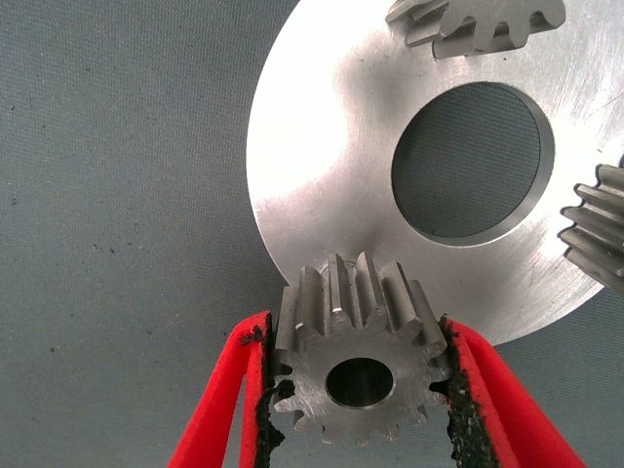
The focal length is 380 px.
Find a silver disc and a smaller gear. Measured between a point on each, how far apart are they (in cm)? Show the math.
Silver disc: pixel (312, 195), depth ≈ 11.7 cm
Smaller gear: pixel (358, 376), depth ≈ 8.9 cm
Offset across the image ≈ 4.7 cm
Depth offset = 11.7 − 8.9 = 2.8 cm
Distance = √(offset across the image² + depth offset²) = √(4.7² + 2.8²) = 5.5 cm
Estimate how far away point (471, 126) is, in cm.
11.9
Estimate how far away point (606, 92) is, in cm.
11.1
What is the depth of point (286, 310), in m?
0.09
